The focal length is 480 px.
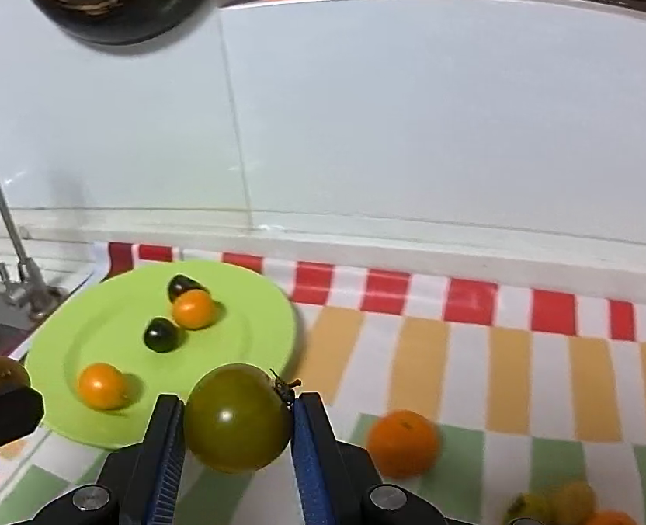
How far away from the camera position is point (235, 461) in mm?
105

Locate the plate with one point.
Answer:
(261, 320)

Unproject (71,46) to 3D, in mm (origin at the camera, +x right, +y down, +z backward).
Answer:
(-234, -214, -383)

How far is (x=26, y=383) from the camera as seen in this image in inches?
5.44

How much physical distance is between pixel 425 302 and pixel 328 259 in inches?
3.69

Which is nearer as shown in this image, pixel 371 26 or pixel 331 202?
pixel 371 26

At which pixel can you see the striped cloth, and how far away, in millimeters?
(617, 365), 323 millimeters

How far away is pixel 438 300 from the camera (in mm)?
397

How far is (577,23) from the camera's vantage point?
0.286 metres

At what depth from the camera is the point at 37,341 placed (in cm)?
34.9

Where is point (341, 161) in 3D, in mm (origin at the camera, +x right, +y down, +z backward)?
(16, -84, -393)

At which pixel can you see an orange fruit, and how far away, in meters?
[404, 443], 0.251 meters

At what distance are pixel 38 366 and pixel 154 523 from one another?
12.67 inches

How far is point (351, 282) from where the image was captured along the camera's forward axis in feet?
1.372

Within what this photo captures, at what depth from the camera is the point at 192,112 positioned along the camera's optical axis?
1.309 ft

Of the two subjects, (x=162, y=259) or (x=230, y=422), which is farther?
(x=162, y=259)

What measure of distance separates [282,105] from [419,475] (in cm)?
29.4

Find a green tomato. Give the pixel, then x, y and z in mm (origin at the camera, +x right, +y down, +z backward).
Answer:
[238,415], at (-18, 35, -104)

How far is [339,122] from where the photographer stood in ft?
1.232

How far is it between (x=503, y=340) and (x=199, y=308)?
0.803 feet

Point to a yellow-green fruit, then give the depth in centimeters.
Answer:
(561, 505), 21.3 centimeters

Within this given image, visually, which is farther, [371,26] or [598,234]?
[598,234]
